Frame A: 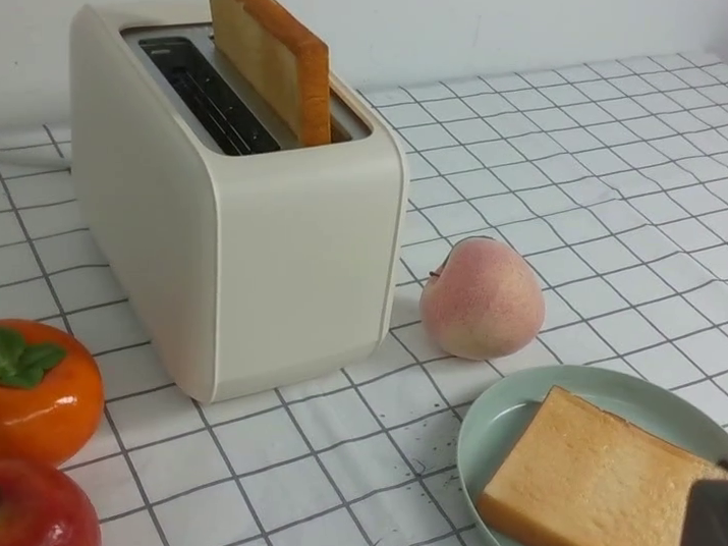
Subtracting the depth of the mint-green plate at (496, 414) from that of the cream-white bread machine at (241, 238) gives -0.114 metres.
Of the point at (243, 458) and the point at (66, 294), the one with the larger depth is the point at (66, 294).
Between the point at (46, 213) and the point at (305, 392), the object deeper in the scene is the point at (46, 213).
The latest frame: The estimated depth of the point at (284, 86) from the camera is 0.478 metres.
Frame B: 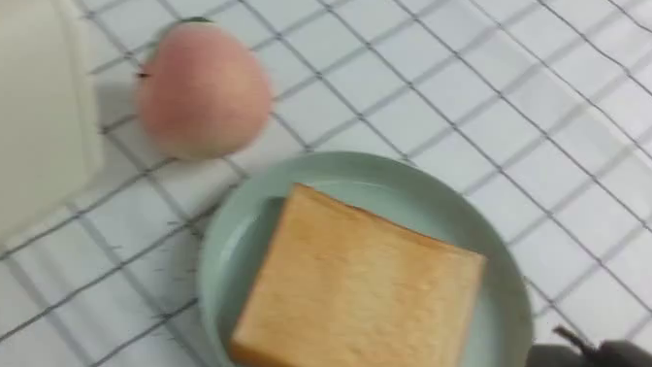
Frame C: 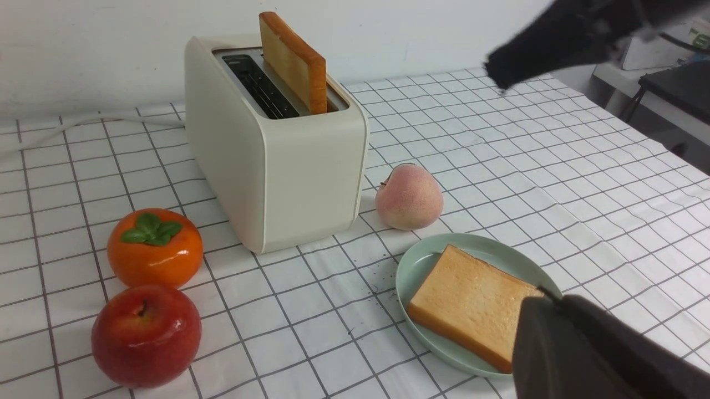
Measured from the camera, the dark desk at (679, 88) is 1.123 metres away.
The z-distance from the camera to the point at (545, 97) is 1.004 metres.
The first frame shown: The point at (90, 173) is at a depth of 0.593 metres.
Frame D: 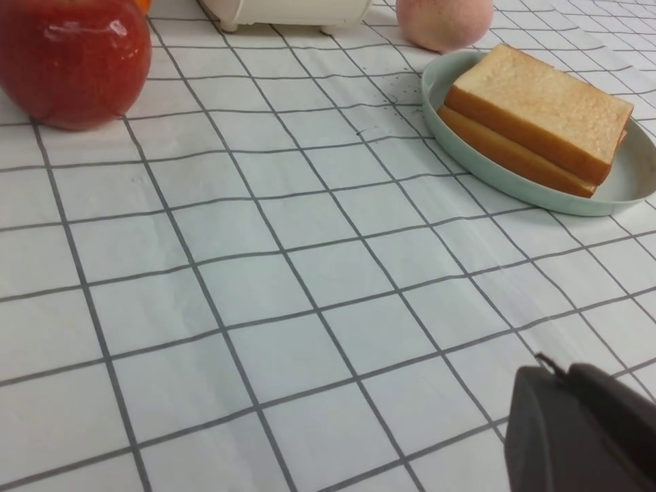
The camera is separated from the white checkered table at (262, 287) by 0.291 metres.
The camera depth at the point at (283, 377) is 0.258 metres.
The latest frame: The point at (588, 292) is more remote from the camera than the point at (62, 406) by 0.139 metres.
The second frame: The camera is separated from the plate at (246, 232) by 0.501 metres.
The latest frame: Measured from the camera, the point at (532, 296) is 0.342 metres away.
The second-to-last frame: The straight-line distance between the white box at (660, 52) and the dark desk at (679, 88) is 0.171 metres.
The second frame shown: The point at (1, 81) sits 0.354 metres from the camera.
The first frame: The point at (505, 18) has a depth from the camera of 0.945 metres.
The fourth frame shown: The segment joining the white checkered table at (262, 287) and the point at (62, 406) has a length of 0.102 metres.
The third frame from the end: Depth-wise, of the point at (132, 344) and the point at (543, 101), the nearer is the point at (132, 344).
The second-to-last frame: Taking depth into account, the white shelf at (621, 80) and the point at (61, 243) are 1.197 metres apart.
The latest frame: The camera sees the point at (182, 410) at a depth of 0.234 metres.
